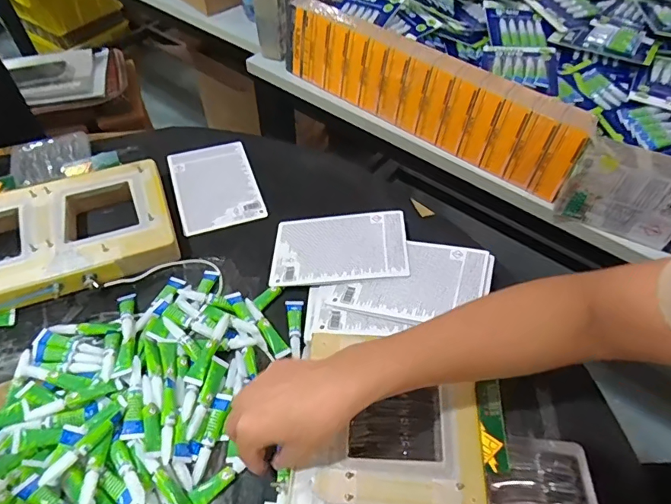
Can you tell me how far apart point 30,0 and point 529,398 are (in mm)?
2353

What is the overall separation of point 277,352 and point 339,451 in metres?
0.133

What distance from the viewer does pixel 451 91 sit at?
0.648m

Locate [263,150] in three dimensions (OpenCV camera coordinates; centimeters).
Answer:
(-11.0, -15.6, 69.2)

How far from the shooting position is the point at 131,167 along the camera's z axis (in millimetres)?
624

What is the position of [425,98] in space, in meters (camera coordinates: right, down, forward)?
(0.136, -0.231, 0.679)

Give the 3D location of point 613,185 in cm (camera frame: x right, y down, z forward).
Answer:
(34.7, -8.3, 56.2)

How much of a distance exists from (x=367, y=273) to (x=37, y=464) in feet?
1.212

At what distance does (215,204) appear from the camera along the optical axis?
63.8cm

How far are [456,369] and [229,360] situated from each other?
0.843 feet

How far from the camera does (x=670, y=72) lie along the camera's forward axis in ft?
2.430

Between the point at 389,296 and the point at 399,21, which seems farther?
the point at 399,21

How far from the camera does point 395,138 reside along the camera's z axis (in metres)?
0.744

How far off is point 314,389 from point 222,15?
887 millimetres

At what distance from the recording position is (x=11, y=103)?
0.876m

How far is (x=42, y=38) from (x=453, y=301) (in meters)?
2.384

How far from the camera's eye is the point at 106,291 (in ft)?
1.801

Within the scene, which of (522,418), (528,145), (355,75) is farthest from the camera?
(355,75)

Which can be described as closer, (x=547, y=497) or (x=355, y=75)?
(x=547, y=497)

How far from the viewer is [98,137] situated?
72.1 cm

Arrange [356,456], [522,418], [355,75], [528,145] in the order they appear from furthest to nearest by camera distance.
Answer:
[355,75] > [528,145] > [522,418] > [356,456]

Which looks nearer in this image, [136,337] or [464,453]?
[464,453]

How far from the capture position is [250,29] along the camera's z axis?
3.018ft
